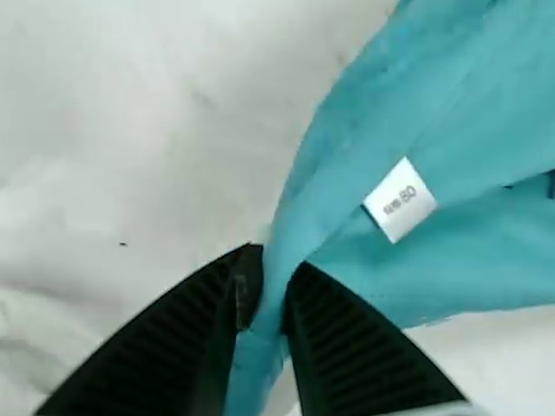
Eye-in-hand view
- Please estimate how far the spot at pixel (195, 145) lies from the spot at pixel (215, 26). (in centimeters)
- approx. 5.4 cm
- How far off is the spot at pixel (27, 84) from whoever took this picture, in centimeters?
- approx. 27.0 cm
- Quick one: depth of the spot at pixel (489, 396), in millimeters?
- approx. 220 mm
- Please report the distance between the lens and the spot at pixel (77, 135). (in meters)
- approx. 0.264 m
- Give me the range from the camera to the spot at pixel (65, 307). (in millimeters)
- approx. 242 mm
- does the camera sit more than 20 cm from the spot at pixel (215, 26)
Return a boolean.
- true
